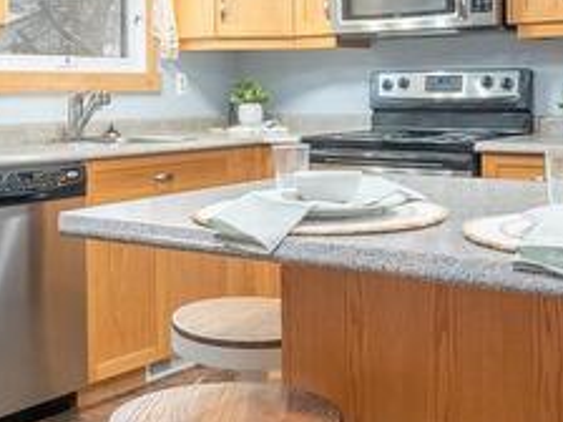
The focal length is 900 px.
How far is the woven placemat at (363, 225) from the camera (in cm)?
129.1
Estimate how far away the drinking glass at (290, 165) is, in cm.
145.3
